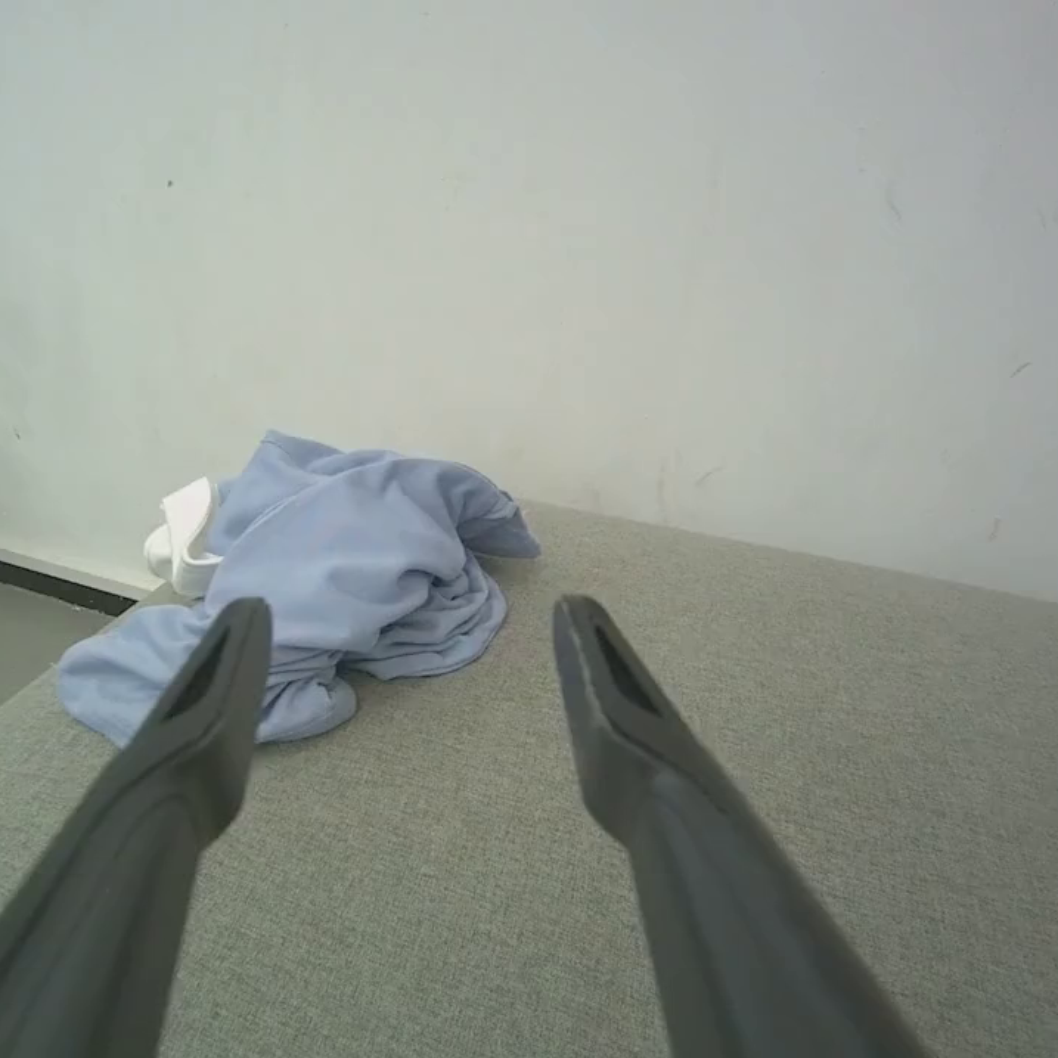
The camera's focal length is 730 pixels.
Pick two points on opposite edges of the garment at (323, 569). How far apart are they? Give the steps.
Actual size ≈ 24.2 cm
Opposite edges: (60, 697), (496, 487)
Size in the image = √((496 - 60)² + (697 - 487)²) = 484 px
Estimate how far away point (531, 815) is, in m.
0.286
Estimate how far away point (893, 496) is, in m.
0.596
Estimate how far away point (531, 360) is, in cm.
66.5
